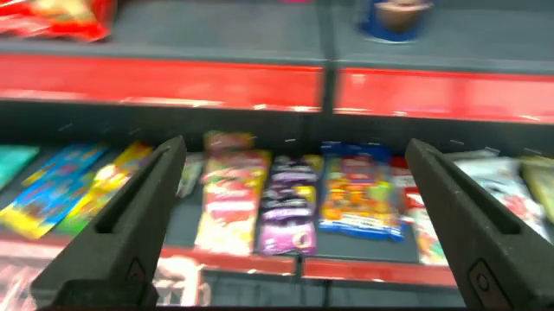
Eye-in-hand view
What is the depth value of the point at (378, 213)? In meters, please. roughly 0.572 m
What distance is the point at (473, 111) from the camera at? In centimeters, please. roughly 23.8 cm
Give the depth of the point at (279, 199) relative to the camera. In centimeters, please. roughly 61.8 cm
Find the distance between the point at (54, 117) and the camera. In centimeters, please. roughly 70.5 cm
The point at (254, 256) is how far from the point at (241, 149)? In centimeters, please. roughly 28.2 cm
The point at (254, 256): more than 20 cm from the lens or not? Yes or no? yes
